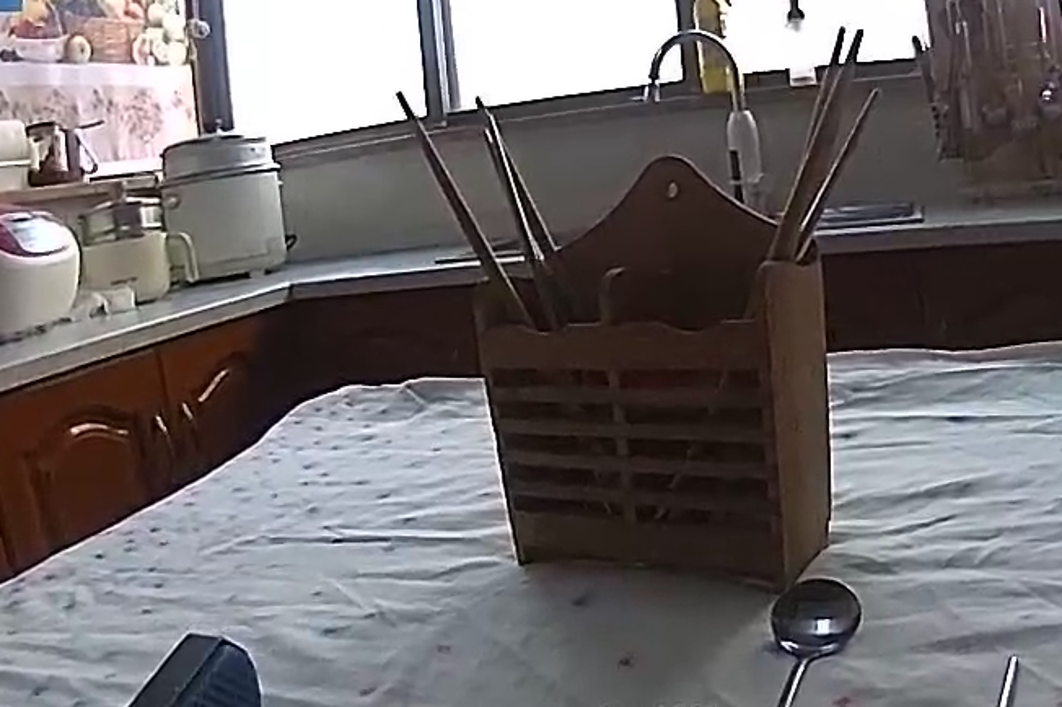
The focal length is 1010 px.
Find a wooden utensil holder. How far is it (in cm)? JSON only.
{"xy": [644, 443], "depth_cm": 43.8}
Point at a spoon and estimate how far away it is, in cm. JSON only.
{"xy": [815, 619], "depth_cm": 36.4}
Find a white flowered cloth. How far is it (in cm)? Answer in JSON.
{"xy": [1059, 502], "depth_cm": 46.8}
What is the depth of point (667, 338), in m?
0.42
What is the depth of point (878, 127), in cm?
196.7
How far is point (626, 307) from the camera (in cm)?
43.5
